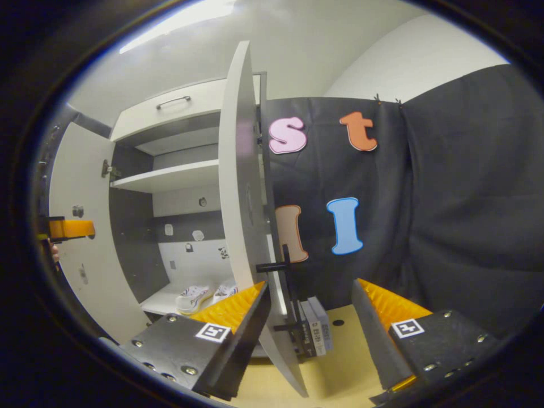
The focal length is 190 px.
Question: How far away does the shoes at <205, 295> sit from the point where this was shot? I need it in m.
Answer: Approximately 0.505 metres.

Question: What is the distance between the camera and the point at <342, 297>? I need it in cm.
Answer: Somewhere near 74.8 centimetres.

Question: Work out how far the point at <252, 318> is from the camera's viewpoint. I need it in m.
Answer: I'd estimate 0.093 metres.

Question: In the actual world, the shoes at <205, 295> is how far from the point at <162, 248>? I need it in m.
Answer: I get 0.306 metres.

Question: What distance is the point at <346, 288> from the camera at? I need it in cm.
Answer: Maybe 75.0 centimetres.

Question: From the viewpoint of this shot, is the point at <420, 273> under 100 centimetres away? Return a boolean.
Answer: true

